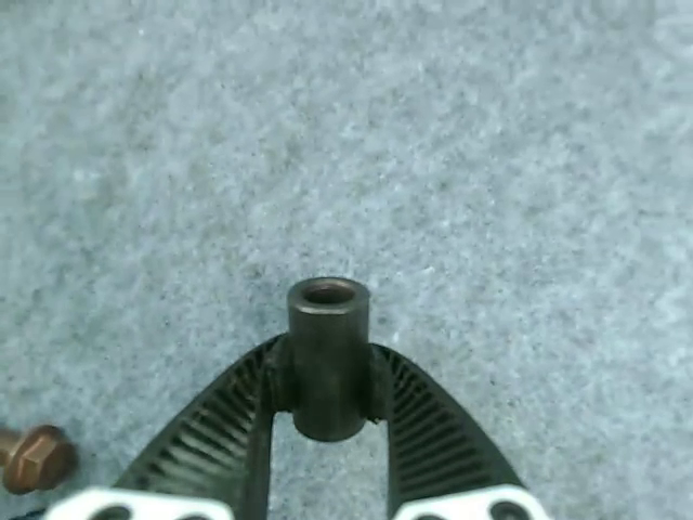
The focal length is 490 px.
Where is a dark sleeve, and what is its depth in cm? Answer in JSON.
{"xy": [328, 336], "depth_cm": 10.4}
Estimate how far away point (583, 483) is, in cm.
13.5
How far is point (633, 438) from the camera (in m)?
0.133
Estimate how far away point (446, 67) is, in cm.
13.8
